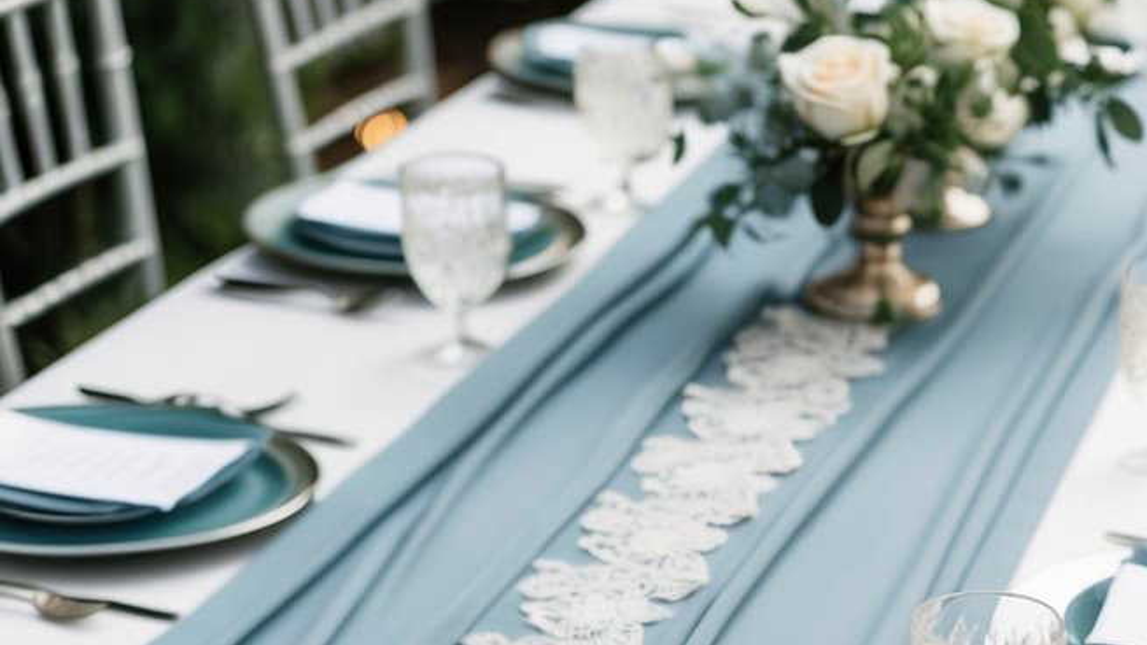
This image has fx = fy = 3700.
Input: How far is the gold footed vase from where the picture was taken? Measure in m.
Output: 2.76 meters
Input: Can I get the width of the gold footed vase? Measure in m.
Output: 0.10 meters
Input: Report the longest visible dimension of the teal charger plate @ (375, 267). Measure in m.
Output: 0.26 meters
